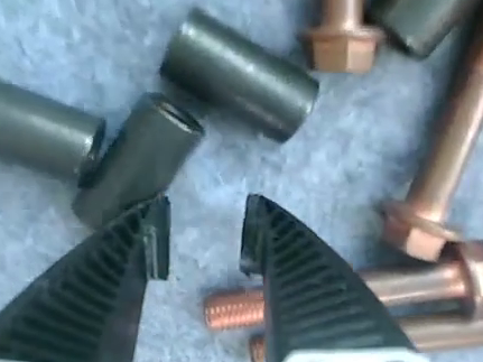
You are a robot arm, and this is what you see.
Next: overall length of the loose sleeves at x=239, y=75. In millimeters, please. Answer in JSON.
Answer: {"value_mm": 35}
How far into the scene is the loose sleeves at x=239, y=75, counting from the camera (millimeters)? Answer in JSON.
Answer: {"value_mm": 114}
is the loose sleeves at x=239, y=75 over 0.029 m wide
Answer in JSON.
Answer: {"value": false}
